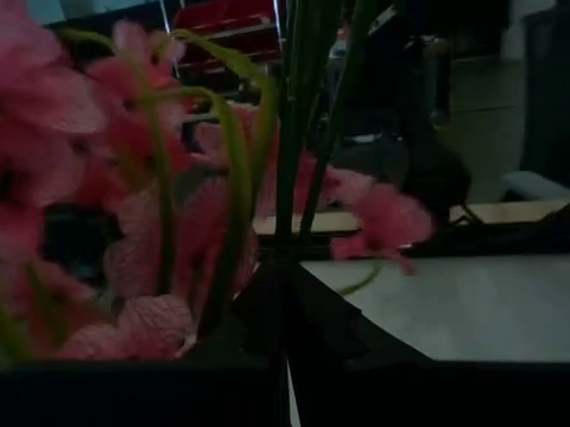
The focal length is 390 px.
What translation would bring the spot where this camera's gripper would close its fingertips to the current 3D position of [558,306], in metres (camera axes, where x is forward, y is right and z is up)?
(0.398, 0.341, -0.097)

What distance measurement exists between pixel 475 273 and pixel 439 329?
134 mm

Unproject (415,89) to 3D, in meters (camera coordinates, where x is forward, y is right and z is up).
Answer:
(0.646, 0.210, 0.202)

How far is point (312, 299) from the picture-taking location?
3.23 inches

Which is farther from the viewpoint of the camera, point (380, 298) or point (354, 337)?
point (380, 298)

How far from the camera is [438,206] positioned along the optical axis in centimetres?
60.3

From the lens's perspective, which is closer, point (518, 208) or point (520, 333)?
point (520, 333)

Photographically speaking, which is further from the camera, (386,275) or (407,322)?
(386,275)

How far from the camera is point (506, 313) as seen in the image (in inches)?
20.00

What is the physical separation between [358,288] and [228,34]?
3791 millimetres

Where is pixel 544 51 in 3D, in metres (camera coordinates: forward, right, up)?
(1.203, 0.763, 0.479)

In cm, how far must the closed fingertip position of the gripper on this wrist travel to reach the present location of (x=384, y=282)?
51.5

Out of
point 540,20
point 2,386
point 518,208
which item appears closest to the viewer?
point 2,386

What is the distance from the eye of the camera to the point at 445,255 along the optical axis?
0.635 m

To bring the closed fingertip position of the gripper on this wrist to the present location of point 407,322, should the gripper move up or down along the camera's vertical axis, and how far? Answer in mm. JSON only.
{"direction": "down", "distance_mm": 122}

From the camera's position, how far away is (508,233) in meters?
0.636

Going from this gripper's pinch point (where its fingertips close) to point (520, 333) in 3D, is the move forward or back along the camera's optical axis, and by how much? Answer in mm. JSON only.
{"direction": "forward", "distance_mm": 366}

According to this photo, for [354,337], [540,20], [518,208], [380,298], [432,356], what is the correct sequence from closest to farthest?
[354,337], [432,356], [380,298], [518,208], [540,20]

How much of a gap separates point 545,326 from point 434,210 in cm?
20.7

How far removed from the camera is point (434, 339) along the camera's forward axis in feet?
1.587

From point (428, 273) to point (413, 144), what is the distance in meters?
0.198

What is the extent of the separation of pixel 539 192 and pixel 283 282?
1221 mm

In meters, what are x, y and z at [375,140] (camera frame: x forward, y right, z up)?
(2.750, 0.626, 0.509)

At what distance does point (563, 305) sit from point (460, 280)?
119mm

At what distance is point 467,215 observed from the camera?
670 mm

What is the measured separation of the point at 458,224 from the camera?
654mm

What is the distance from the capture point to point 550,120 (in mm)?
1240
